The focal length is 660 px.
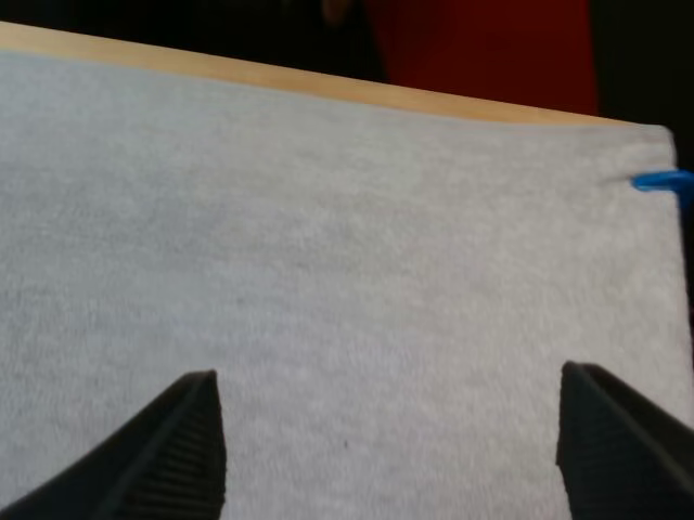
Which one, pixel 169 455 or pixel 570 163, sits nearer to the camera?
pixel 169 455

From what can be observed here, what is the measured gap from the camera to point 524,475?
0.422 m

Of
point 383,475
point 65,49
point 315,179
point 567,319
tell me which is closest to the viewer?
point 383,475

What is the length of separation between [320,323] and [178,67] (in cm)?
31.3

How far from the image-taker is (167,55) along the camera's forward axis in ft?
2.113

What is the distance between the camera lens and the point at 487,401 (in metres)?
0.450

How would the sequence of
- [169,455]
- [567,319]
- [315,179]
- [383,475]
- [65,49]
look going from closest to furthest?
[169,455], [383,475], [567,319], [315,179], [65,49]

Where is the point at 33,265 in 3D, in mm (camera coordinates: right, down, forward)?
(-251, -3, 519)

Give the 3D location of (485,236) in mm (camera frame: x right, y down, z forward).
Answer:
(105, -27, 530)

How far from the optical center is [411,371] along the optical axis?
0.462m

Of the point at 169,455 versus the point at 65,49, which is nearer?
the point at 169,455

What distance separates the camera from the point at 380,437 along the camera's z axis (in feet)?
1.424

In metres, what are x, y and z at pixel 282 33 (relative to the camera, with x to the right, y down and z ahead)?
(-0.080, -0.263, 0.736)

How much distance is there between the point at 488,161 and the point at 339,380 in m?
0.245

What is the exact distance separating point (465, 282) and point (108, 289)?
10.75 inches

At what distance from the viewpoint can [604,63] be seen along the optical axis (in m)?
0.823

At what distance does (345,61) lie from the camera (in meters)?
0.773

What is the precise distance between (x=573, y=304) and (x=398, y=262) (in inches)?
5.28

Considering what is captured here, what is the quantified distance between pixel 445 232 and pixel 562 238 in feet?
0.307

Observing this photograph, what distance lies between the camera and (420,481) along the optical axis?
1.378ft

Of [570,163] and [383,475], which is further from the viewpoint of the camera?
[570,163]

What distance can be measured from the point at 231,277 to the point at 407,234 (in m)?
0.143

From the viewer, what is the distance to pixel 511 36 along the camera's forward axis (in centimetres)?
83.1
